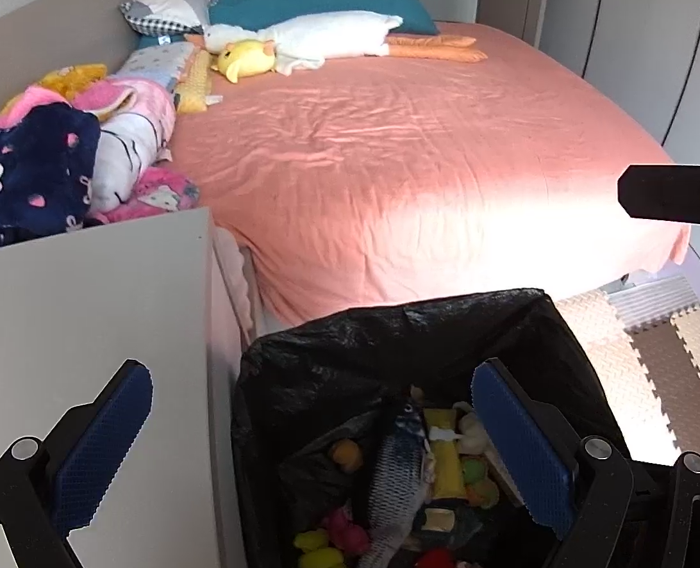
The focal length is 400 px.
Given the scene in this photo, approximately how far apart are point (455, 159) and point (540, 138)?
0.324 metres

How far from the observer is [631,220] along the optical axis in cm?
95.8

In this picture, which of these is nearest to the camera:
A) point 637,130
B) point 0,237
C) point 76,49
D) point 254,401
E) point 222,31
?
point 254,401

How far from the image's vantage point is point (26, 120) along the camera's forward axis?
36.6cm

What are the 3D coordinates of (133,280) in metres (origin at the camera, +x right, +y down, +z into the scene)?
(-0.170, -0.002, 0.279)

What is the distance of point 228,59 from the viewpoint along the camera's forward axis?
113.5cm

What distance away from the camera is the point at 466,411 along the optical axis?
49.7 cm

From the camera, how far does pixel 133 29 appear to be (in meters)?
1.269

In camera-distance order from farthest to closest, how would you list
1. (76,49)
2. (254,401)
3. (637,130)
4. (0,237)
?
(637,130)
(76,49)
(0,237)
(254,401)

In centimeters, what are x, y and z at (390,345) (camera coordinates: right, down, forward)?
(4.1, 6.2, 39.3)

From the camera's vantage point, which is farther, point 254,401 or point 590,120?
point 590,120

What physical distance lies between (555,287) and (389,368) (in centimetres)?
87.8

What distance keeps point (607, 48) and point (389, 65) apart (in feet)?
4.951

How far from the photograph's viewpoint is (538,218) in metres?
0.866

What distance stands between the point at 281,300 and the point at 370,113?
0.580 m

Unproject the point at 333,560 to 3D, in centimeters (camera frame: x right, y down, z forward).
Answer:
(-1.2, 31.9, 37.4)

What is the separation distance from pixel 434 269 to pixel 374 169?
0.264 meters

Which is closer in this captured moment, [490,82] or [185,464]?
[185,464]

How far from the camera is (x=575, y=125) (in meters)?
1.050

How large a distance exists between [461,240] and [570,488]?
0.825 m

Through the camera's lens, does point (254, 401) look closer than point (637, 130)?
Yes

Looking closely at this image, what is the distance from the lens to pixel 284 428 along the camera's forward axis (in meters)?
0.413

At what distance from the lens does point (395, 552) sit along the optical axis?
15.22 inches
